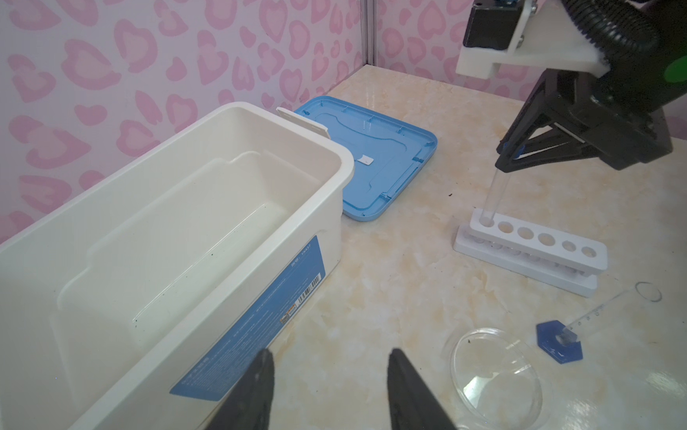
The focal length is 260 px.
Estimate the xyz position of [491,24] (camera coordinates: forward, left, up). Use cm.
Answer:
(18.6, -10.1, 12.1)

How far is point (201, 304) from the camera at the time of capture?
190 millimetres

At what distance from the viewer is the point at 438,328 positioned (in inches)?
13.05

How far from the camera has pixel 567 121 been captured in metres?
0.21

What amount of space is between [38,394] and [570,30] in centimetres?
43.9

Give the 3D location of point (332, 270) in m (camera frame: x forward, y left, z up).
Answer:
(0.389, 0.018, -0.077)

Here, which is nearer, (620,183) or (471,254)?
(471,254)

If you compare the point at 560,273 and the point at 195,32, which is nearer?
the point at 560,273

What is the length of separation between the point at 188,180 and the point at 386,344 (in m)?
0.33

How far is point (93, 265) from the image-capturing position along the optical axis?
0.992 feet

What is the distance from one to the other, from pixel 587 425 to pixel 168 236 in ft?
1.70

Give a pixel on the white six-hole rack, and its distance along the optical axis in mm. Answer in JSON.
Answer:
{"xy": [531, 263], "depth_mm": 351}

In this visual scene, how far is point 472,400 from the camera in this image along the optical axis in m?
0.29

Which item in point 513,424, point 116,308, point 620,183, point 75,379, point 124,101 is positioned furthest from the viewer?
point 620,183

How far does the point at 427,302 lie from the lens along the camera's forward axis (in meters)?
0.35

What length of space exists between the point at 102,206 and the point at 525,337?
0.51m

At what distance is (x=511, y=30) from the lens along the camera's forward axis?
0.18 meters

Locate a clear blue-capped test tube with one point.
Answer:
(495,194)

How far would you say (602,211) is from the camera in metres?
0.41
